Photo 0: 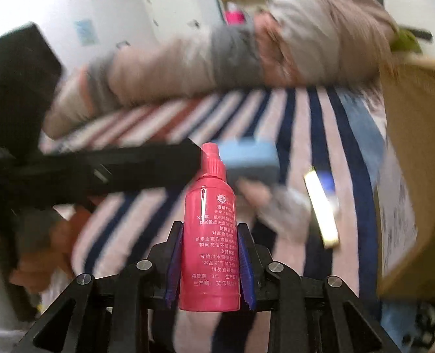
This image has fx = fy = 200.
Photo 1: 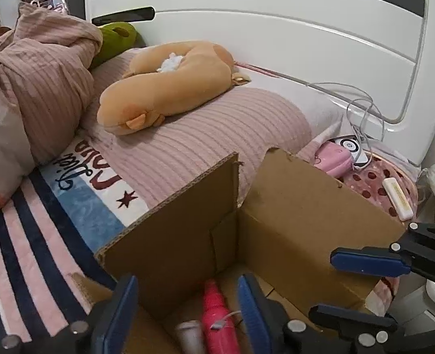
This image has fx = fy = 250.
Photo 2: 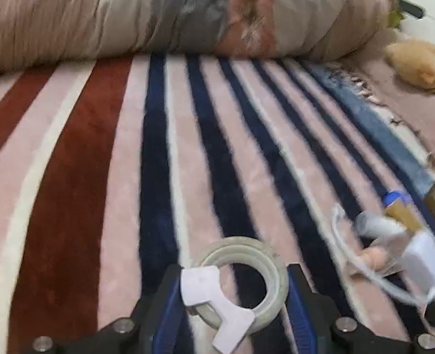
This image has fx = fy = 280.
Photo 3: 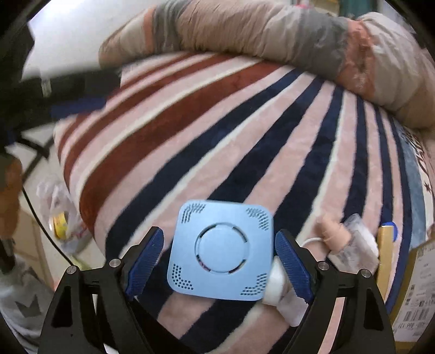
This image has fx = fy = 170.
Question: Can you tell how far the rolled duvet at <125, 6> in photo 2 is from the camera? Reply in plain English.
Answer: The rolled duvet at <125, 6> in photo 2 appears at a camera distance of 418mm.

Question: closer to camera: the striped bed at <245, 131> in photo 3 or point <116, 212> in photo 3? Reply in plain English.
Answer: Checking the striped bed at <245, 131> in photo 3 against point <116, 212> in photo 3, the one with less depth is point <116, 212> in photo 3.

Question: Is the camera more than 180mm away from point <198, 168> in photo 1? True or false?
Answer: True

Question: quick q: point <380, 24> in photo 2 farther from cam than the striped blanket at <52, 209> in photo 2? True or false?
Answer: True

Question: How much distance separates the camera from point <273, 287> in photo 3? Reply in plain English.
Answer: Looking through the camera, point <273, 287> in photo 3 is about 101mm away.

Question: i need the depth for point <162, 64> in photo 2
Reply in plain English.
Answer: The photo places point <162, 64> in photo 2 at a depth of 509mm.

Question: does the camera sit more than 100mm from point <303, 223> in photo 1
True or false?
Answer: True

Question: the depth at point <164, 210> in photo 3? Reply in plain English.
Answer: Measured from the camera, point <164, 210> in photo 3 is 170mm away.

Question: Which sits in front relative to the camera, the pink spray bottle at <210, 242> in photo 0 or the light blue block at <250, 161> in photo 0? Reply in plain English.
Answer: Of the pink spray bottle at <210, 242> in photo 0 and the light blue block at <250, 161> in photo 0, the shallower in depth is the pink spray bottle.

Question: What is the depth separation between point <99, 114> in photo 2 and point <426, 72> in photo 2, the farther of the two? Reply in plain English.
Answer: The front-to-back separation from point <99, 114> in photo 2 back to point <426, 72> in photo 2 is 95mm.

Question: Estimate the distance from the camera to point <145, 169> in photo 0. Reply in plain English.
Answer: The estimated depth of point <145, 169> in photo 0 from the camera is 66mm.

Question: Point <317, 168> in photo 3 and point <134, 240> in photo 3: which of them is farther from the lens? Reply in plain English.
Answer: When point <317, 168> in photo 3 and point <134, 240> in photo 3 are compared by camera distance, the farther is point <317, 168> in photo 3.

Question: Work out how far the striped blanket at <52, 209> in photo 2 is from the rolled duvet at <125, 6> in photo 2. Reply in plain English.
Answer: Straight-line distance, the striped blanket at <52, 209> in photo 2 to the rolled duvet at <125, 6> in photo 2: 383mm.

